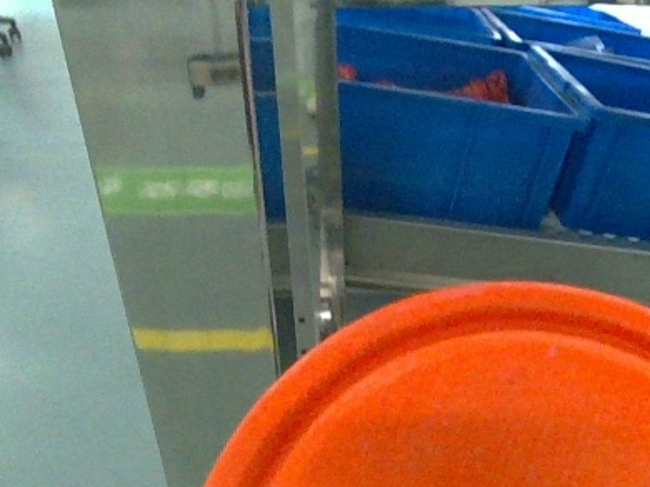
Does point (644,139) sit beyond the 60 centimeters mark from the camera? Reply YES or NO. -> YES.
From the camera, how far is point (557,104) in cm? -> Around 88.0 centimeters.
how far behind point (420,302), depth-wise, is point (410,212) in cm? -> by 79.6 centimeters
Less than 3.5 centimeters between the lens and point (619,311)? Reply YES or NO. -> NO.
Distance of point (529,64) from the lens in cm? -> Looks like 104.4 centimeters.
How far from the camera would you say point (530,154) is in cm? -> 82.4 centimeters.
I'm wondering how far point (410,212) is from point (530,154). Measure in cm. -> 17.0 centimeters
